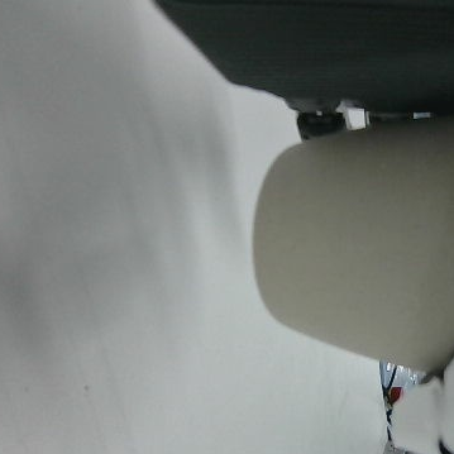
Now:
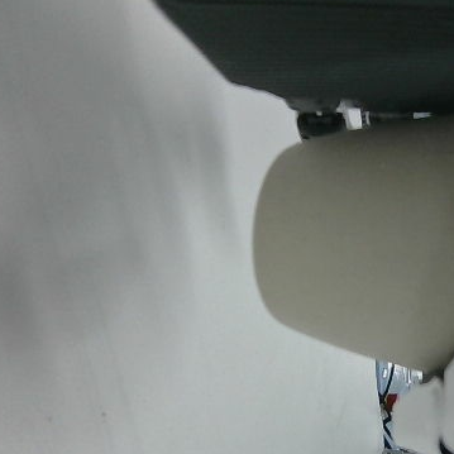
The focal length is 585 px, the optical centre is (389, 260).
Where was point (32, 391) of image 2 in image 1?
[8, 360]
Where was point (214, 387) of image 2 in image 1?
[207, 368]
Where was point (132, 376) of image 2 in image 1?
[118, 351]
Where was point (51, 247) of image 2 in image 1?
[28, 209]
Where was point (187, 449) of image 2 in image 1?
[179, 431]
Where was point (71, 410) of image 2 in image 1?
[51, 383]
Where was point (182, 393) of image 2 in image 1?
[173, 373]
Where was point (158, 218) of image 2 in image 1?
[146, 188]
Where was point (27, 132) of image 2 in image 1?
[1, 86]
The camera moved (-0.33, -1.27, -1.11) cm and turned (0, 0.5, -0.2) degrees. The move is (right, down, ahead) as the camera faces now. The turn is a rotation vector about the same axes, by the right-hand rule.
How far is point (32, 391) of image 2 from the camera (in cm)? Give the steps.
In image 1: (8, 360)
Lens distortion: small
Without the rotation = (8, 360) rotated by (0, -0.5, 0.2) degrees = (0, 359)
Parallax in x = 0 - 32 = -32 px
Pixels from centre = 0 - 389 = -389 px
Depth = (focal length × move right - pixels from centre × move ahead) / parallax = (585 × (-0.33) - (-389) × (-1.11)) / (-32) = (-193.05 - 431.79) / (-32) = -624.84 / (-32) = 19.5 cm
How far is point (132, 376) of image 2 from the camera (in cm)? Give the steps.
In image 1: (118, 351)
Lens distortion: small
Without the rotation = (118, 351) rotated by (0, -0.5, 0.2) degrees = (111, 350)
Parallax in y = 350 - 376 = -26 px
Pixels from centre = 350 - 260 = 90 px
Depth = (focal length × move down - pixels from centre × move ahead) / parallax = (585 × (-1.27) - 90 × (-1.11)) / (-26) = (-742.95 - (-99.9)) / (-26) = -643.05 / (-26) = 24.7 cm
